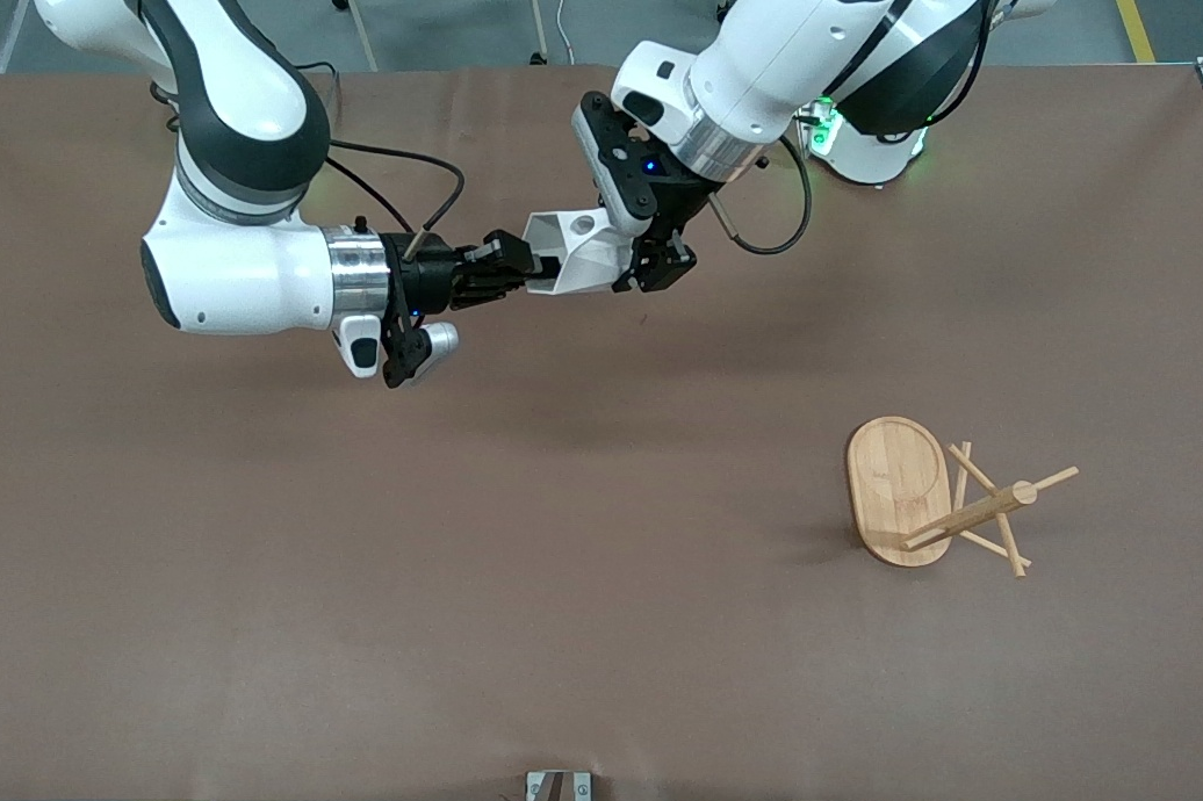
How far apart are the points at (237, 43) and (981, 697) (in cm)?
110.7
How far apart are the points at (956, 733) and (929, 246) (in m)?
0.74
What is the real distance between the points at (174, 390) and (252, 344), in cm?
13.7
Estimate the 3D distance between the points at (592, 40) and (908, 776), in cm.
229.6
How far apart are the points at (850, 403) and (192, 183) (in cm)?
93.8
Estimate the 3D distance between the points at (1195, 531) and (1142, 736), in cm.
30.6
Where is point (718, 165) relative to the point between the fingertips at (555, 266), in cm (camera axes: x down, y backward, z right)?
-4.5, 17.2, 12.6
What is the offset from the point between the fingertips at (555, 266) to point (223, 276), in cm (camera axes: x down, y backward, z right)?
4.7, 19.4, -25.2
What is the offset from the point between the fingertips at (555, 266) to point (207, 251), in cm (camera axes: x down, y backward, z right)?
2.8, 19.8, -26.2
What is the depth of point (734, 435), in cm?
113.0
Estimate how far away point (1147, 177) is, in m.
1.28
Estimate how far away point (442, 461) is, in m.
1.13
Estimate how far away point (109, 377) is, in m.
1.19
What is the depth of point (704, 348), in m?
1.18
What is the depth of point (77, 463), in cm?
113.9
